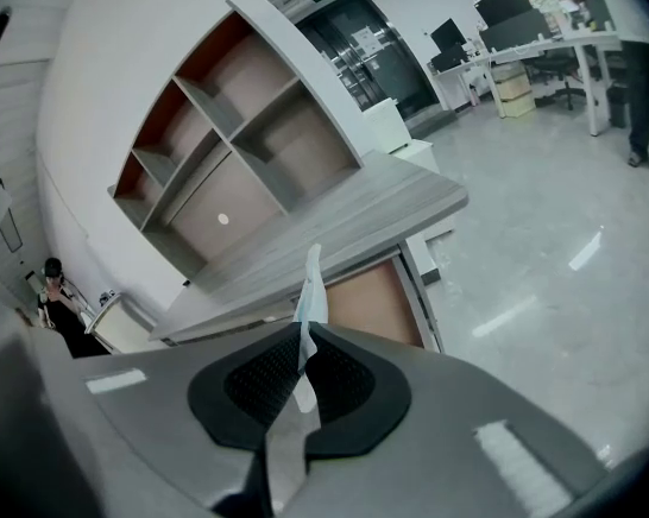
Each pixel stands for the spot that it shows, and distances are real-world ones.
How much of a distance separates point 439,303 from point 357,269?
0.749 m

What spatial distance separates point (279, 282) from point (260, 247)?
0.690 feet

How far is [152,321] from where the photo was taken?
1340mm

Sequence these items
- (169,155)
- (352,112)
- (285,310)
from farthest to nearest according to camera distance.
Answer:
(169,155), (352,112), (285,310)

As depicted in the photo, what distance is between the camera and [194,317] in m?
0.365

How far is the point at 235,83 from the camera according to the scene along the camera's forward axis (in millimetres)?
351

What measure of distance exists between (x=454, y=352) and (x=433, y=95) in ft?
11.465

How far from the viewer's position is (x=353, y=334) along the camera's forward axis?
95 millimetres

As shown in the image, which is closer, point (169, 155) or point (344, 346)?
point (344, 346)

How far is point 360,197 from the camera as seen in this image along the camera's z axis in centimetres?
29.7

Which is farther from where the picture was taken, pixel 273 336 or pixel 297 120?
pixel 297 120

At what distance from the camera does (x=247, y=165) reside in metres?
0.414

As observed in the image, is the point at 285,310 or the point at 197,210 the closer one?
the point at 285,310

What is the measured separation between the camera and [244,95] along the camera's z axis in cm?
37.9

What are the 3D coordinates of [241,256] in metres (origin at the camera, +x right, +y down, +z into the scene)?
(-0.237, -0.005, 0.483)

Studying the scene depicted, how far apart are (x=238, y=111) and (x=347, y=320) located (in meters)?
0.651

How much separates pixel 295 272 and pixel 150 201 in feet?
2.917

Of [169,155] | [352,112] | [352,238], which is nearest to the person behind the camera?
[352,238]

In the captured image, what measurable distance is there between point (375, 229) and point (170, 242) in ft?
2.962

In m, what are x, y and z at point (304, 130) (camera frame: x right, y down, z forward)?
(-0.054, -0.392, 0.461)

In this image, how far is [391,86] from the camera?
1.987 metres

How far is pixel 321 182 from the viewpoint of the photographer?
0.551 metres

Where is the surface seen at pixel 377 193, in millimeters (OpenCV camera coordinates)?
(86, -104, 270)
